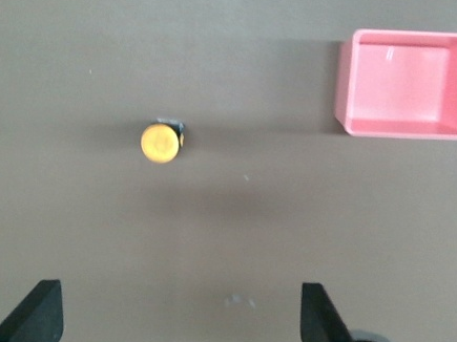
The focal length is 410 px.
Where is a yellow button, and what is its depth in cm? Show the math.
Position in the image: (160, 143)
Edge pixels: (141, 143), (180, 143)
Span in pixels = 180 − 141 = 39 px
Physical span ≈ 4.1 cm
Distance = focal length × physical span ÷ span in pixels = 410 × 4.1 ÷ 39 = 43.1 cm
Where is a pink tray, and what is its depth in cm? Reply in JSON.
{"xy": [410, 85], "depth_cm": 48.8}
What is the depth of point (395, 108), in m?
0.49
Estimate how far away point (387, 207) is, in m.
0.52
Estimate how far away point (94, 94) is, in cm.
49.5
